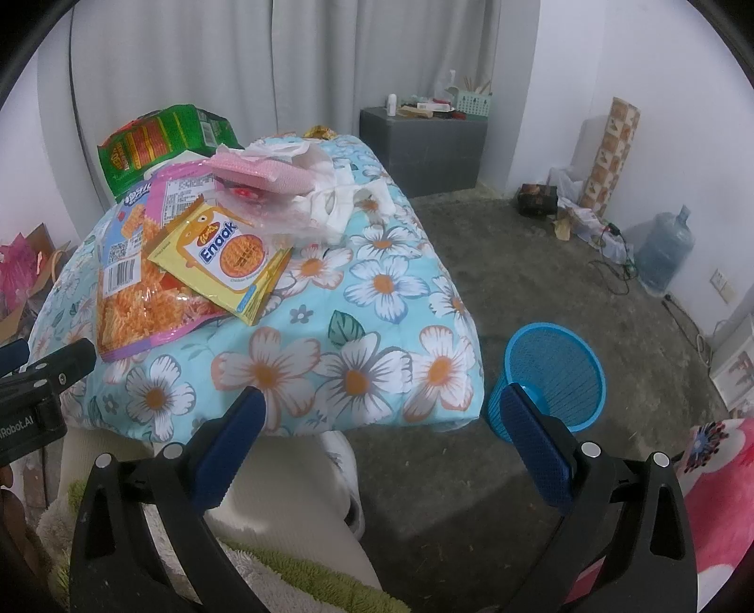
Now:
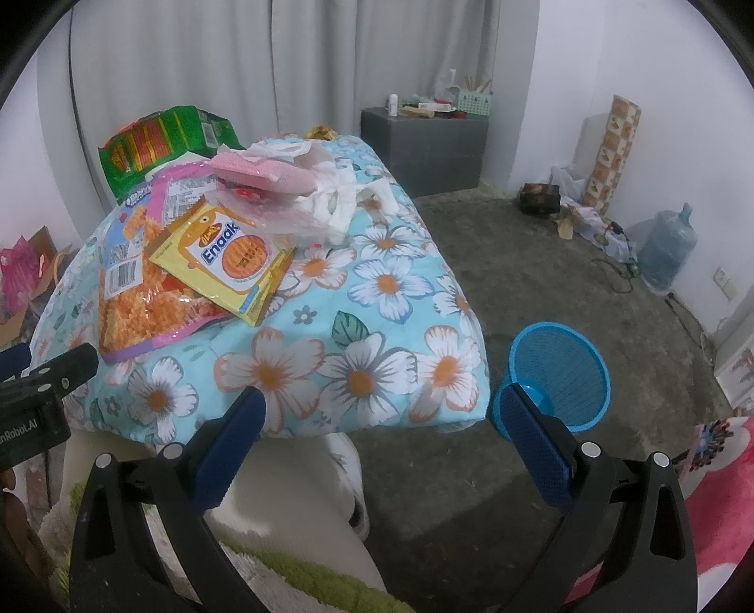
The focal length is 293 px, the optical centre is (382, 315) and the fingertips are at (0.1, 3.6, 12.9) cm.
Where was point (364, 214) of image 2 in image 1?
[361, 214]
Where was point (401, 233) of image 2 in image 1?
[397, 234]
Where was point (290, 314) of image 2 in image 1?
[287, 314]
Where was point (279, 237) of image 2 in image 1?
[277, 237]
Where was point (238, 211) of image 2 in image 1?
[236, 211]
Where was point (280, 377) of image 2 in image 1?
[276, 377]
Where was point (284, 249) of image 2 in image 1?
[281, 249]
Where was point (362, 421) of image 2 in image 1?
[358, 420]
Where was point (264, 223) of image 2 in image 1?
[262, 223]
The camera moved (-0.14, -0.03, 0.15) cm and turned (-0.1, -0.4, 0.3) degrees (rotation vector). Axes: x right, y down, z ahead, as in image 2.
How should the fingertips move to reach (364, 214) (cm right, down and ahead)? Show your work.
Same point in image 1: (361, 214)
Lens distortion: small
Corrected for the turn = (361, 214) rotated by (0.1, 0.4, -0.3) degrees = (363, 214)
Parallax in x = 363 - 364 = -1 px, too small to triangulate
Estimated depth: about 27.1 cm
Right of the camera: about -1.8 cm
Down from the camera: about -9.8 cm
Offset = (right, down, depth) - fingertips = (-1.8, -9.8, 27.1) - (0.1, 3.6, 12.9) = (-1.9, -13.4, 14.2) cm
Would the fingertips close on that exact spot? no
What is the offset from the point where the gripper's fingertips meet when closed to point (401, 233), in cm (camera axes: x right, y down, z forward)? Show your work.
Same point in image 1: (397, 234)
Lens distortion: small
Corrected for the turn = (397, 234) rotated by (0.1, 0.4, -0.3) degrees = (399, 233)
Parallax in x = 399 - 401 = -2 px, too small to triangulate
Estimated depth: about 25.5 cm
Right of the camera: about 1.6 cm
Down from the camera: about -7.3 cm
Offset = (right, down, depth) - fingertips = (1.6, -7.3, 25.5) - (0.1, 3.6, 12.9) = (1.5, -10.9, 12.6) cm
Would the fingertips close on that exact spot? no
